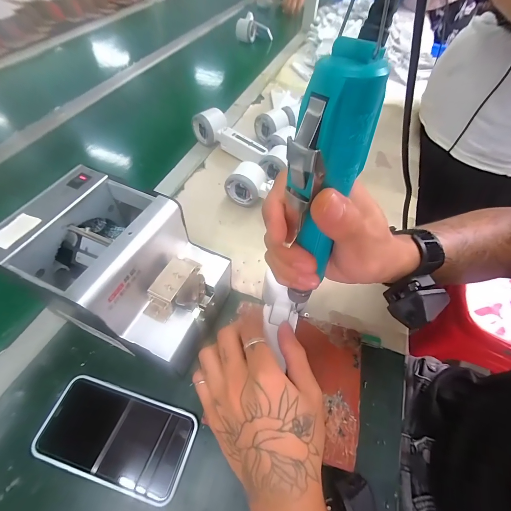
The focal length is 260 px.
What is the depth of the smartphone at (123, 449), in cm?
26.2
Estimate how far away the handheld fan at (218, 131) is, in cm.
52.3
